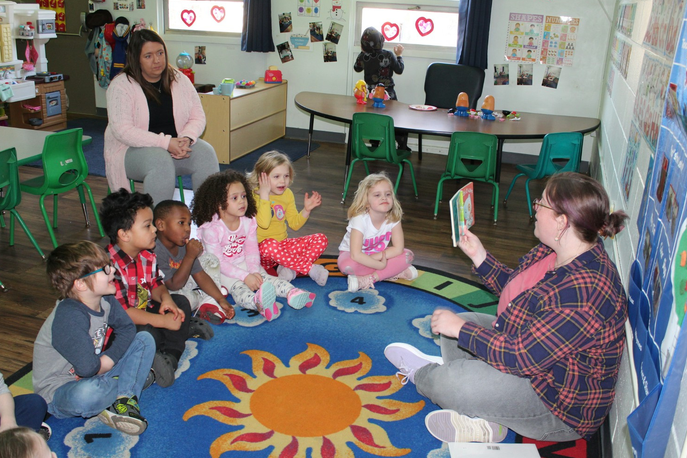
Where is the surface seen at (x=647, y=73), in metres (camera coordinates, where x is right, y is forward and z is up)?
(1.22, 2.37, 0.62)

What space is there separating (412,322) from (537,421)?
3.34ft

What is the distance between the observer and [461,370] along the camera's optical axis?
2.01m

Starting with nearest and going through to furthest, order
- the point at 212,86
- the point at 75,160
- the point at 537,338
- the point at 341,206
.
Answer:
the point at 537,338
the point at 75,160
the point at 341,206
the point at 212,86

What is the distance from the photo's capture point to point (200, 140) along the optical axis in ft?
12.3

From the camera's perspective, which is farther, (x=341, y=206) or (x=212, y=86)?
(x=212, y=86)

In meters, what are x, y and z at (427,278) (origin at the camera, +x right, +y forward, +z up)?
(0.48, 3.39, -0.28)

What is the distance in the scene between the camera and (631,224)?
215 cm

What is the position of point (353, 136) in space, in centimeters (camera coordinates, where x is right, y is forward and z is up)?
(8, 461, 72)

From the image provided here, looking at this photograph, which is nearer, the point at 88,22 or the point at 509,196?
the point at 509,196

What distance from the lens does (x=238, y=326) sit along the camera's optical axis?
277cm

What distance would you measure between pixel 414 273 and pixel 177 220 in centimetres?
137

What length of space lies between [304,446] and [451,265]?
1840 millimetres

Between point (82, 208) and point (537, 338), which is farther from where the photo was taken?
point (82, 208)

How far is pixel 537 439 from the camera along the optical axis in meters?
1.98

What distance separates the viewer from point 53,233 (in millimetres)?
3655

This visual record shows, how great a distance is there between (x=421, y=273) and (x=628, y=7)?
2455mm

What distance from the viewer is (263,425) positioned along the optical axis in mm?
2114

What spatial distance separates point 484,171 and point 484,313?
178cm

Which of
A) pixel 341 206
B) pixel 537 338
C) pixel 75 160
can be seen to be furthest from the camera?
pixel 341 206

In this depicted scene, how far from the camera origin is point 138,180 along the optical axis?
139 inches

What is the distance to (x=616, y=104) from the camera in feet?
12.8

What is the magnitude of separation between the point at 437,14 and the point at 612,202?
3693 mm
